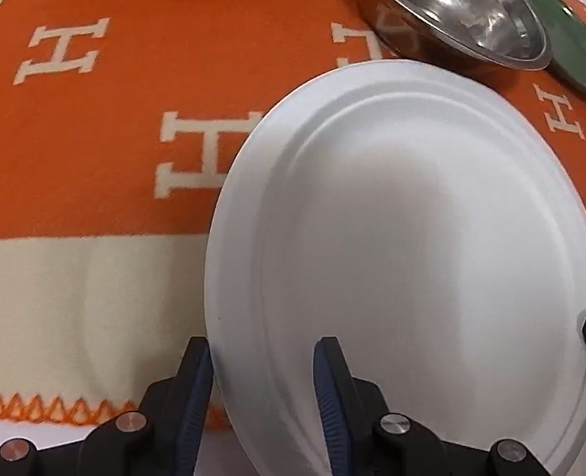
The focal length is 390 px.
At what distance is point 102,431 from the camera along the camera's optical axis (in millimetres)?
68

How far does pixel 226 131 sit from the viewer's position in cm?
16.9

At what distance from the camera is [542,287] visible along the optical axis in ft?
0.574

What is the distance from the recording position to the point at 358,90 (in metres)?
0.160

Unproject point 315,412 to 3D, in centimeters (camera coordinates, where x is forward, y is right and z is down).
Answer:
(12.5, 0.9, 5.9)

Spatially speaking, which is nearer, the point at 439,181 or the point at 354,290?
the point at 354,290

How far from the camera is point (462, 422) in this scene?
0.144 meters

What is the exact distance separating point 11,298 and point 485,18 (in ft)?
1.084

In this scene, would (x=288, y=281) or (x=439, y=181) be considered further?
(x=439, y=181)

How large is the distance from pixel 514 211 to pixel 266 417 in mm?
160

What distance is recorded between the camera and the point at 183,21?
7.32 inches

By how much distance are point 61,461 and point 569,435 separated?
8.64 inches

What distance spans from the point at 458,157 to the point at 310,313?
109 millimetres

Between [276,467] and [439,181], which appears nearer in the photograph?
[276,467]

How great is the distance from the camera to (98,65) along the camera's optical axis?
6.52 inches

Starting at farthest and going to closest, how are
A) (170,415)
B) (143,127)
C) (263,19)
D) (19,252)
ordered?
1. (263,19)
2. (143,127)
3. (19,252)
4. (170,415)

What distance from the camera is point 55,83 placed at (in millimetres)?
157

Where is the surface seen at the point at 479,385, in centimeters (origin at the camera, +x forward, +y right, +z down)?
(15.2, 8.4, 6.4)

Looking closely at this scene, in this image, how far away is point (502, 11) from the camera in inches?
8.68

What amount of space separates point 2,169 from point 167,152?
0.256 ft

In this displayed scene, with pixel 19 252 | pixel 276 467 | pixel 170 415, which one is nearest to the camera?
pixel 170 415

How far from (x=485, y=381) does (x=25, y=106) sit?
0.821ft

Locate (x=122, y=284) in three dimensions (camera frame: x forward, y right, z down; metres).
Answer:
(0.138, -0.064, 0.017)
